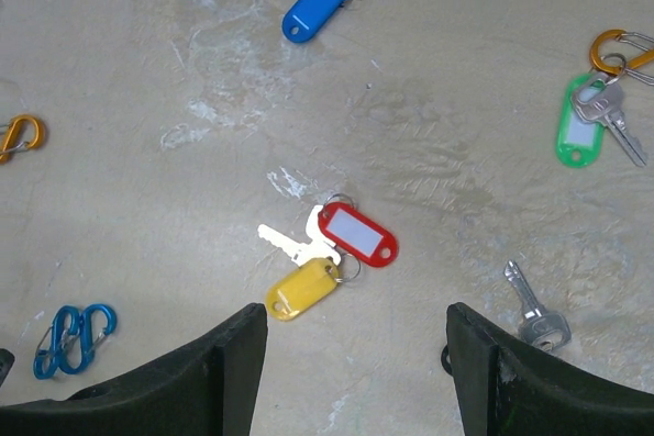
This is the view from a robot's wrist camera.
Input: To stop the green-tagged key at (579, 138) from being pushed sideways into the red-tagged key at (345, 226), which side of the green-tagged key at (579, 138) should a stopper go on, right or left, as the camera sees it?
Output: Left.
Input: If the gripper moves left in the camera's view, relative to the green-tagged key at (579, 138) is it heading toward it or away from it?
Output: Away from it.
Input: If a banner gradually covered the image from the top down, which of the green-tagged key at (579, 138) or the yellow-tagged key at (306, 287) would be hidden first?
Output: The green-tagged key.
